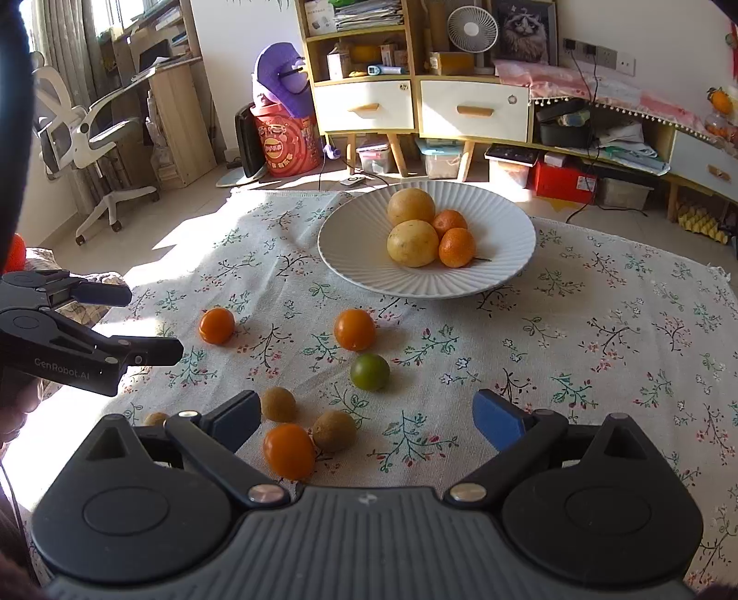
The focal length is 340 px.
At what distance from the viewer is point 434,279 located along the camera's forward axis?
296 mm

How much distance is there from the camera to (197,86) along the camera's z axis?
1451mm

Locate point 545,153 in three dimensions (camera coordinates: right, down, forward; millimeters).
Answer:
(620, -551, 975)

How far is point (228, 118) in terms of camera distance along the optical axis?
5.077ft

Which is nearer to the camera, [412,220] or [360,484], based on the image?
[360,484]

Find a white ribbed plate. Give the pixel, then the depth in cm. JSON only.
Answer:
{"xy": [492, 231], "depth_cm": 32.9}

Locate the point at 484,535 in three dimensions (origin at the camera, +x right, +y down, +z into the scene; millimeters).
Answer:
(19, 36, 45)

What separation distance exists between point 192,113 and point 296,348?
1.886 meters

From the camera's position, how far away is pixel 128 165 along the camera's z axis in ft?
5.236

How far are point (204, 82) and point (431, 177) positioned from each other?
1387 mm

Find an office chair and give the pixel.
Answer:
[88,138]

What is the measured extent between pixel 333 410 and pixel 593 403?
187 millimetres

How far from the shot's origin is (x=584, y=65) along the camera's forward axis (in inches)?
30.76

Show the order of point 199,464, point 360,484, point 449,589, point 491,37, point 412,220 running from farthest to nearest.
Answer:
point 491,37
point 412,220
point 360,484
point 199,464
point 449,589

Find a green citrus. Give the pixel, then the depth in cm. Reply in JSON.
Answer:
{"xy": [369, 372], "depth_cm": 23.4}

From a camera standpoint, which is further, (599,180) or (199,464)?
(599,180)

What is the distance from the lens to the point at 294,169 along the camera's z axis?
1.394 metres

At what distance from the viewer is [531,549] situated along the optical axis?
0.039 meters

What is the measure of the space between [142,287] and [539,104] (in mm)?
1148

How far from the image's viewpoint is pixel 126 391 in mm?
258
